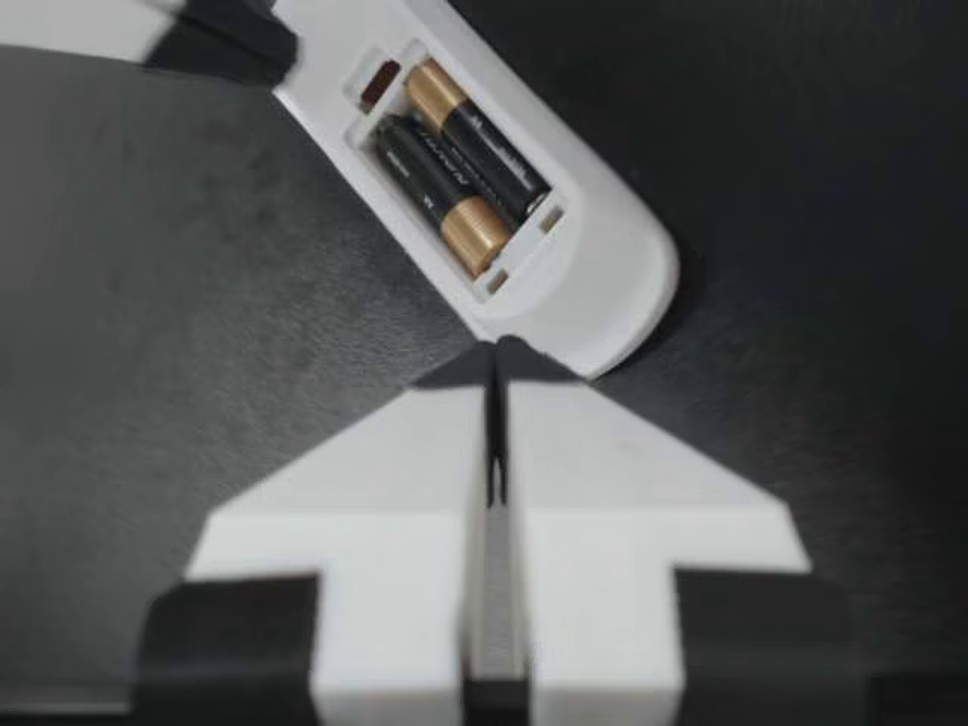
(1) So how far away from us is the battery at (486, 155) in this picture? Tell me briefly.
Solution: Around 0.23m.
